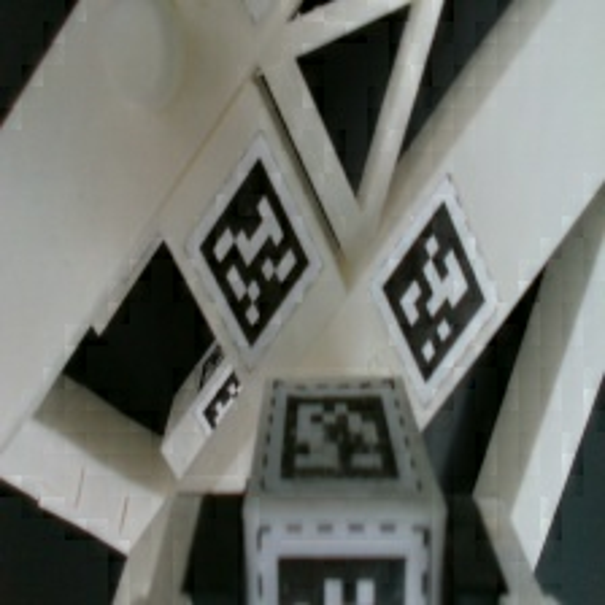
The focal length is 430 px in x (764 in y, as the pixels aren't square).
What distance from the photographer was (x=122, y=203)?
103 mm

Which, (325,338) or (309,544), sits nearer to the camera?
(309,544)

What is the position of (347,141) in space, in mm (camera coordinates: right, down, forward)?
(19, -42, 202)

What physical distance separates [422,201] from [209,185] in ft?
0.17

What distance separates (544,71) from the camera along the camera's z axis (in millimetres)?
102

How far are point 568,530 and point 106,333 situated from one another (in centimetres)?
25.1

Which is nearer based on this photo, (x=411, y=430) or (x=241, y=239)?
(x=411, y=430)

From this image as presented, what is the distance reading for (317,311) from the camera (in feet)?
0.36

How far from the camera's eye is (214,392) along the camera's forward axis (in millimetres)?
188

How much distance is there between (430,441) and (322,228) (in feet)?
0.47

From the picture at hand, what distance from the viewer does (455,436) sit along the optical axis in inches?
8.89

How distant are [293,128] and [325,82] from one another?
9.3cm

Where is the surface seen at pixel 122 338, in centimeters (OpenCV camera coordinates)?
(-8.8, 1.1, 20.5)

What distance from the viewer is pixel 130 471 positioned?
188 millimetres

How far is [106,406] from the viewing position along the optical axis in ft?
0.67

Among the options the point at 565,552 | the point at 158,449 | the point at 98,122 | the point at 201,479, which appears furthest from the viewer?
the point at 565,552

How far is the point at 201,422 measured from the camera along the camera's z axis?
190 millimetres

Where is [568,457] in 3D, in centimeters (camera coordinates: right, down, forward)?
(12.1, 4.2, 19.9)

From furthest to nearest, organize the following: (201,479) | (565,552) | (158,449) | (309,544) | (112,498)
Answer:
(565,552), (158,449), (112,498), (201,479), (309,544)

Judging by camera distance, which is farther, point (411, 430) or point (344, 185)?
point (344, 185)

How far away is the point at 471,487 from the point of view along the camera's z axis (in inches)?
9.11

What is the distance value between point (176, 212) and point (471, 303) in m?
0.07

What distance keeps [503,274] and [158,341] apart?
157 mm
